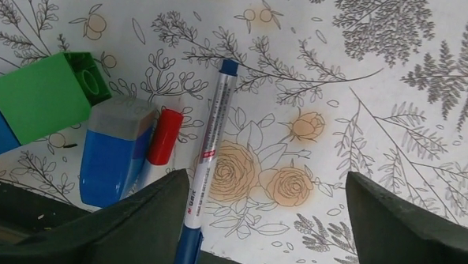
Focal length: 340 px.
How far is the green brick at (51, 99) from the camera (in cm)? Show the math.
Real size ≈ 3.1 cm
Edge pixels: (36, 62), (63, 128)
Apparent size = √((63 − 36)² + (128 − 62)²) = 71 px
Depth = focal length × real size ÷ apparent size = 340 × 3.1 ÷ 71 = 14.8 cm
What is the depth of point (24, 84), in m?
0.152
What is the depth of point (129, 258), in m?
0.090
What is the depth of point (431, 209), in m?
0.226
